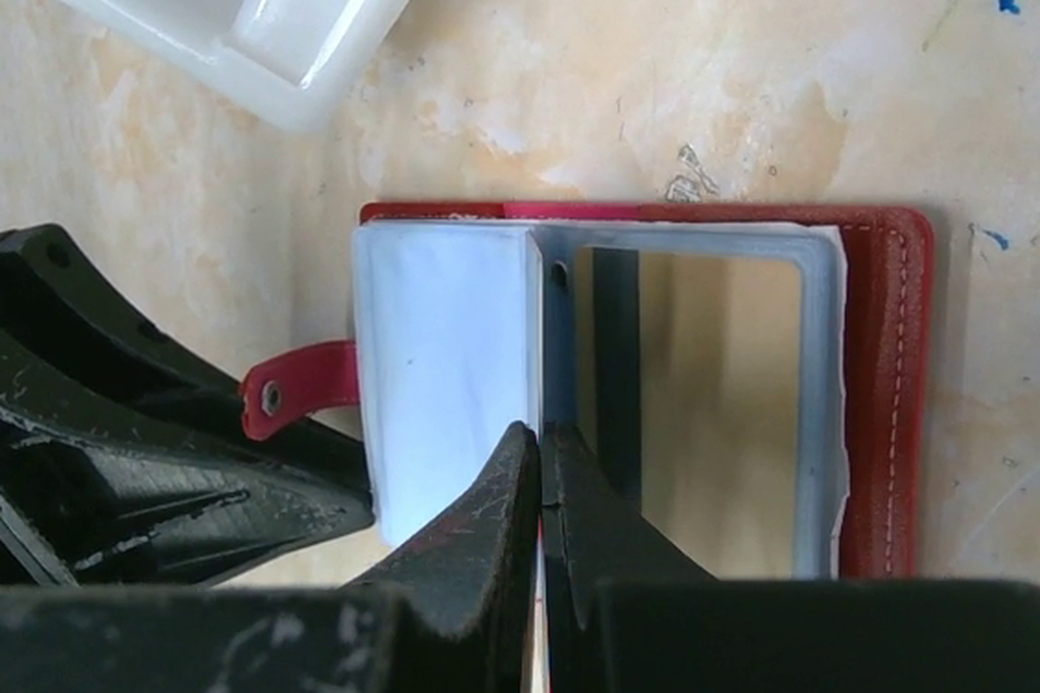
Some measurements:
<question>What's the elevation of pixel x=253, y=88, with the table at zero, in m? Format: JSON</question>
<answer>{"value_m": 0.04}</answer>
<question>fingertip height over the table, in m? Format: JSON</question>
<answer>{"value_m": 0.03}</answer>
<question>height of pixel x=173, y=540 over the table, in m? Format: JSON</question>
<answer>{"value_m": 0.06}</answer>
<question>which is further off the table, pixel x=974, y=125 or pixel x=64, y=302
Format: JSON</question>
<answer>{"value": "pixel x=64, y=302"}</answer>
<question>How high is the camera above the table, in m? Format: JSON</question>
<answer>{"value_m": 0.13}</answer>
